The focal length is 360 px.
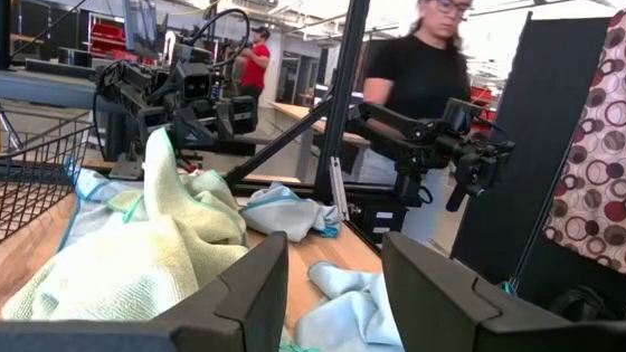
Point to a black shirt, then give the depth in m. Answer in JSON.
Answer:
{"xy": [424, 68], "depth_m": 1.264}

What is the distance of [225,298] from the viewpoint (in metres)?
0.064

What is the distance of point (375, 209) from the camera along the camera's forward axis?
3.005 feet

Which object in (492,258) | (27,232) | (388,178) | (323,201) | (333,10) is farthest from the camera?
(333,10)

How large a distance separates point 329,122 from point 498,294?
0.757 meters

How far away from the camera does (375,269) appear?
562 millimetres

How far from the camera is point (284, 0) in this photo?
4776 mm

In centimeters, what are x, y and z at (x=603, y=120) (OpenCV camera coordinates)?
(158.7, -30.5, 200.9)

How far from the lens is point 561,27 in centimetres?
229.7

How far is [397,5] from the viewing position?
4671 mm

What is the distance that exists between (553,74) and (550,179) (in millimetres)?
660

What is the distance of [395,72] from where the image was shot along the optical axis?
1259 millimetres

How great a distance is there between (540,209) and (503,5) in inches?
139.07

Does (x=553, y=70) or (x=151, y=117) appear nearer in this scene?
(x=151, y=117)

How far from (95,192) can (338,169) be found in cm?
47.7

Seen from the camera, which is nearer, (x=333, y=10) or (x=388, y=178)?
(x=388, y=178)

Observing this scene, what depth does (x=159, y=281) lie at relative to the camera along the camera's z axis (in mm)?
227

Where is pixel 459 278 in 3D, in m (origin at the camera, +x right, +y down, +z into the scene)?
(0.030, 0.021, 0.074)
